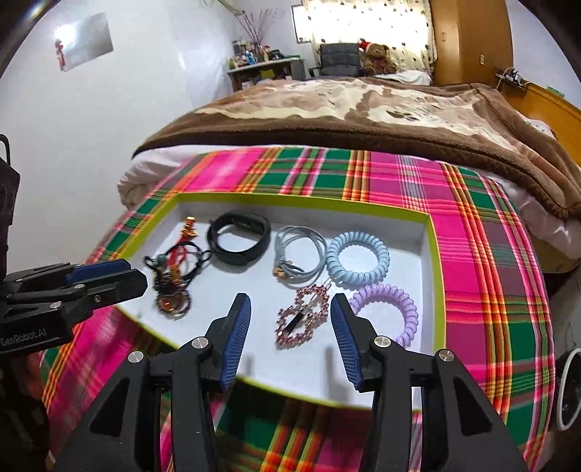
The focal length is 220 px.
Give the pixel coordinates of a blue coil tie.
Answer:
[358, 259]

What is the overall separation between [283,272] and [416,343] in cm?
11.6

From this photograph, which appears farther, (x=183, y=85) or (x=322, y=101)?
(x=183, y=85)

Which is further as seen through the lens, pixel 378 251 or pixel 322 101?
pixel 322 101

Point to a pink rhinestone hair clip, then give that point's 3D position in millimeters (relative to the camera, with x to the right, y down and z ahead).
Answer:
[301, 317], at (9, 51, 148)

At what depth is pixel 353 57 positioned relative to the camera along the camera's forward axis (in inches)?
62.20

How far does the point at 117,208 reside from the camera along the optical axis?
114.4 centimetres

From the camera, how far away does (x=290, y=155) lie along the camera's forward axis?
0.33m

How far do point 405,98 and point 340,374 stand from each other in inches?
47.97

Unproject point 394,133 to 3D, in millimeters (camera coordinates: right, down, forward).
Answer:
(217, -227, 384)

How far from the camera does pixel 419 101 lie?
31.94 inches

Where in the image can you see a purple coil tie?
(390, 308)

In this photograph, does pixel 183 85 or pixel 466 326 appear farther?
pixel 183 85

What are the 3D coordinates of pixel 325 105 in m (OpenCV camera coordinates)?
(0.141, -0.532, 0.734)

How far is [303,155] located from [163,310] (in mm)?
282

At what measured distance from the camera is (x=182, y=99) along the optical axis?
1.43 m

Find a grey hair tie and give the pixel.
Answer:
(300, 247)

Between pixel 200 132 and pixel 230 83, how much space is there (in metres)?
2.01

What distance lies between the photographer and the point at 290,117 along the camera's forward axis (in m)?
0.63

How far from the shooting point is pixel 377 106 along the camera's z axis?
735mm

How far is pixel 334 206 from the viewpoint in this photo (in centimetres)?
19.2
